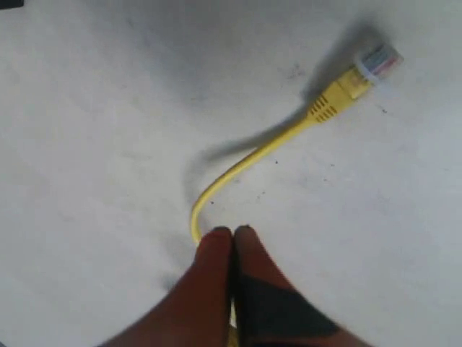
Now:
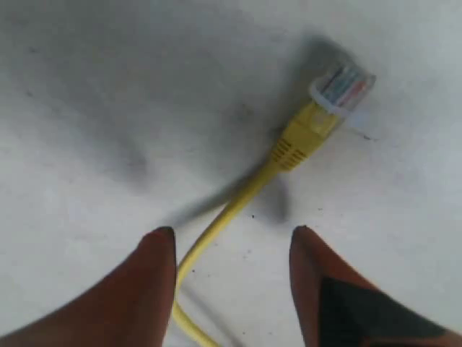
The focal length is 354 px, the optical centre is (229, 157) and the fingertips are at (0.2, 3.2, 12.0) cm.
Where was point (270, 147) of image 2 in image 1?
[307, 104]
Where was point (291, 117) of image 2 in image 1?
[333, 79]
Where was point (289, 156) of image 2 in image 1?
[323, 111]
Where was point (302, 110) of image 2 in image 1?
[344, 74]
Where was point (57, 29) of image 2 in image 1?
out of view
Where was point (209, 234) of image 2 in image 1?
[233, 171]
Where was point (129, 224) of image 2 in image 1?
[172, 150]
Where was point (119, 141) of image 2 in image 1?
[190, 78]
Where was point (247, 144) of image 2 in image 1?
[290, 99]
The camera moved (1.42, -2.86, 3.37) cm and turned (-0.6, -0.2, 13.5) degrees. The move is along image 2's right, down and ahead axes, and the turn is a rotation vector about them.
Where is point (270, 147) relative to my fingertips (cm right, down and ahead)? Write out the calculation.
Same point in image 1: (307, 104)
Lens distortion: small
Corrected for the turn = (307, 104) rotated by (0.6, 0.2, -13.5) degrees = (293, 83)
Shift in y = 83 − 147 = -64 px
Pixels from centre = 83 − 157 = -74 px
Depth = (focal length × move down − pixels from centre × move ahead) / shift = (354 × (-2.86) − (-74) × 3.37) / (-64) = (-1012.44 − (-249.38)) / (-64) = -763.06 / (-64) = 11.9 cm
Right of the camera = (x − centre x) × depth / focal length = (270 − 229) × 11.9 / 354 = 1.4 cm
Down from the camera = (y − centre y) × depth / focal length = (147 − 157) × 11.9 / 354 = -0.3 cm
From the fingertips = (right, down, depth) − fingertips = (1.4, -0.3, 11.9) − (0.2, 3.2, 12.0) = (1.2, -3.5, -0.1) cm
Between the fingers? no
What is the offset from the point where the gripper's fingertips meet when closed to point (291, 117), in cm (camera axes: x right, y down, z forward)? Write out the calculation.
Same point in image 1: (333, 79)
Lens distortion: small
Corrected for the turn = (333, 79) rotated by (0.6, 0.2, -13.5) degrees = (313, 53)
Shift in y = 53 − 117 = -64 px
Pixels from centre = 53 − 157 = -104 px
Depth = (focal length × move down − pixels from centre × move ahead) / shift = (354 × (-2.86) − (-104) × 3.37) / (-64) = (-1012.44 − (-350.48)) / (-64) = -661.96 / (-64) = 10.3 cm
Right of the camera = (x − centre x) × depth / focal length = (291 − 229) × 10.3 / 354 = 1.8 cm
Down from the camera = (y − centre y) × depth / focal length = (117 − 157) × 10.3 / 354 = -1.2 cm
From the fingertips = (right, down, depth) − fingertips = (1.8, -1.2, 10.3) − (0.2, 3.2, 12.0) = (1.6, -4.4, -1.7) cm
Between the fingers? no
